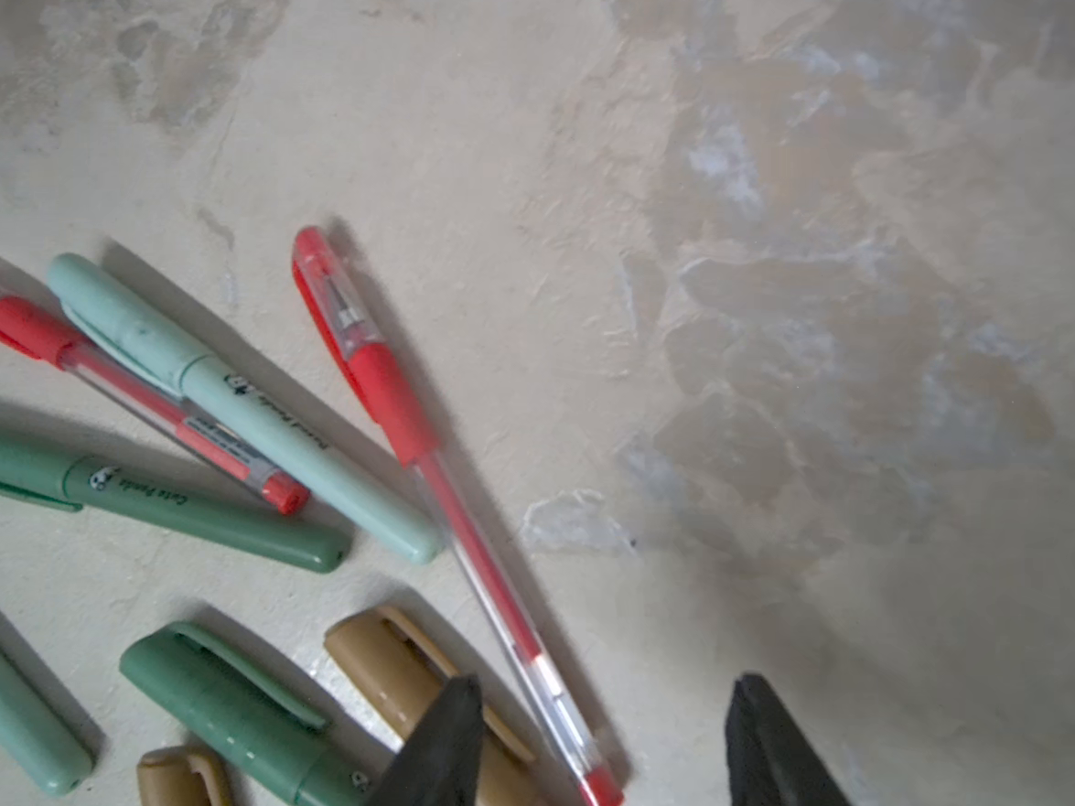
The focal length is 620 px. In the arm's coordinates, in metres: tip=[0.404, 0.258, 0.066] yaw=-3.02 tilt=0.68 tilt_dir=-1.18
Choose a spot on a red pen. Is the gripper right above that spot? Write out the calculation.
Red pen: pixel (355, 342)
Where the gripper would land: (642, 647)
Error right in the picture ≈ -0.069 m
Error up in the picture ≈ 0.068 m
Picture right, in the arm's axes = (cos(yaw), sin(yaw)) = (cos(-3.02), sin(-3.02)) = (-0.993, -0.121)
Picture up, in the arm's axes = (-sin(yaw), cos(yaw)) = (0.121, -0.993)
Move = error right * picture right + error up * picture up = -0.069 * (-0.993, -0.121) + 0.068 * (0.121, -0.993) = (0.077, -0.059) m
Target = tip + move = (0.404, 0.258) + (0.077, -0.059) = (0.481, 0.199) m
Length of the move = sqrt(0.077^2 + (-0.059)^2) = 0.097 m
Lined up (within 0.02 m)? 0.097 >= 0.02, so no
